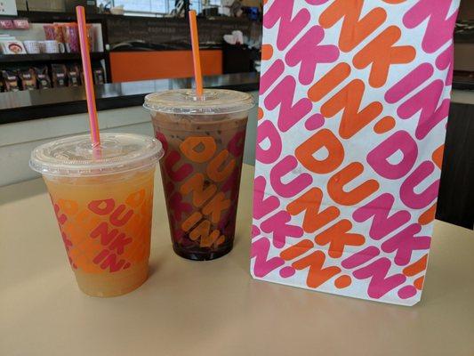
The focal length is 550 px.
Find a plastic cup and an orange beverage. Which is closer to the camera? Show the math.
Plastic cup: at (201, 165), depth ≈ 46.5 cm
Orange beverage: at (102, 206), depth ≈ 41.6 cm
Comparison: 41.6 < 46.5
Answer: orange beverage
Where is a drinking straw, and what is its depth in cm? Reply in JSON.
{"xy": [88, 77], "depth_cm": 42.1}
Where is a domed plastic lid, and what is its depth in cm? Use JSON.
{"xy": [86, 161], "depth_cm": 40.3}
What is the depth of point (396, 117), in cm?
40.6
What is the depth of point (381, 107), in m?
0.406
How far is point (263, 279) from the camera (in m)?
0.475
